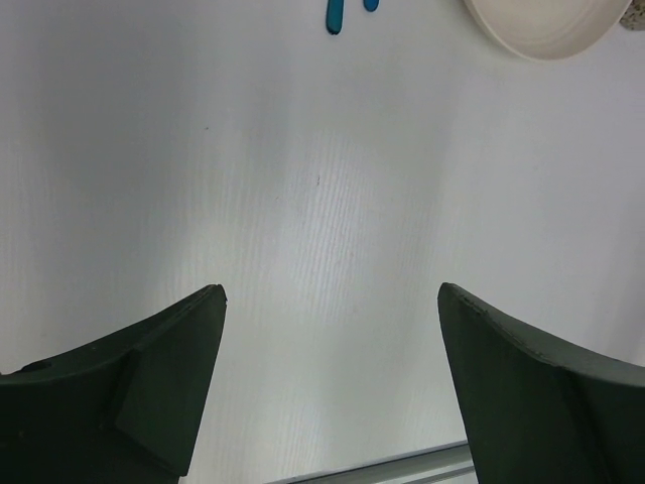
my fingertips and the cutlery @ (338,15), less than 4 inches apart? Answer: nope
